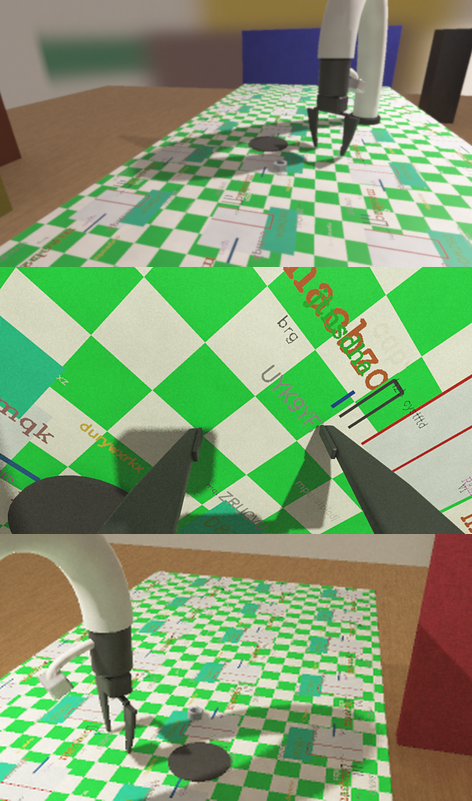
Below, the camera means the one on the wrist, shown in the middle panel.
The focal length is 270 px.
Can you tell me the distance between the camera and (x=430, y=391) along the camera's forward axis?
0.143 m

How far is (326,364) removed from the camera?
13.5 cm

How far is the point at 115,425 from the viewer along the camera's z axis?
0.150m

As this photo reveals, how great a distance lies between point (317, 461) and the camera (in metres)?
0.163

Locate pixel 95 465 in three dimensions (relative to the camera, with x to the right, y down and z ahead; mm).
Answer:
(-85, 39, 162)

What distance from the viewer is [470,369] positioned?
0.137 metres

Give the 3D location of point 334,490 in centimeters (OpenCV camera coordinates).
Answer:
(6.4, 5.8, 17.3)

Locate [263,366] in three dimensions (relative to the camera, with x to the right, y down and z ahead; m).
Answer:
(0.014, -0.017, 0.136)

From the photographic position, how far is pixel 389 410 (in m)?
0.148

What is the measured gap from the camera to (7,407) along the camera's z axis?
0.472 ft

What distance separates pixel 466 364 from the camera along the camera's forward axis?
0.136 m

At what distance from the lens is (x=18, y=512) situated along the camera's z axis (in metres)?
0.173
